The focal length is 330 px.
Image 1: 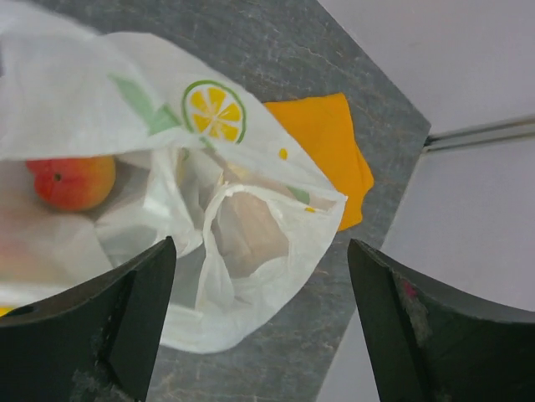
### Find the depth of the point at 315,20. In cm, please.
52.2 centimeters

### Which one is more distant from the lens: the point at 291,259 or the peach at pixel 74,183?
the point at 291,259

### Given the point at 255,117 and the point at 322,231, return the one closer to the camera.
the point at 255,117

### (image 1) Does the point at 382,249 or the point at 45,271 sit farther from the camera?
the point at 382,249

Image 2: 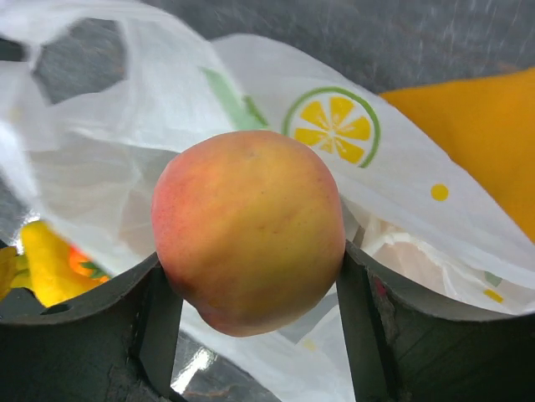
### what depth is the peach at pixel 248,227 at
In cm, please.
10.4 centimeters

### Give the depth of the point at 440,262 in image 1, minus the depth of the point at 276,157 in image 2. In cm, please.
41.2 centimeters

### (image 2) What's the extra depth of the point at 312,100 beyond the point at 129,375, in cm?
14.2 centimeters

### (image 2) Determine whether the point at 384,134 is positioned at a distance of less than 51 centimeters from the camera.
yes

